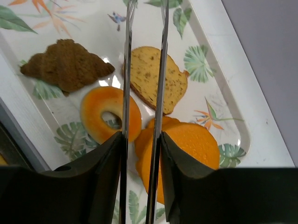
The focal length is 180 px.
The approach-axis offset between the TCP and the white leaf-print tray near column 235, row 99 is 6.6 inches.
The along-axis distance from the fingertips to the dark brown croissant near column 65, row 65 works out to 4.5 inches.
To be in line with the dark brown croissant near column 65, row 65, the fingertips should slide 4.0 inches left.
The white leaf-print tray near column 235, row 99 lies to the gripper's right.
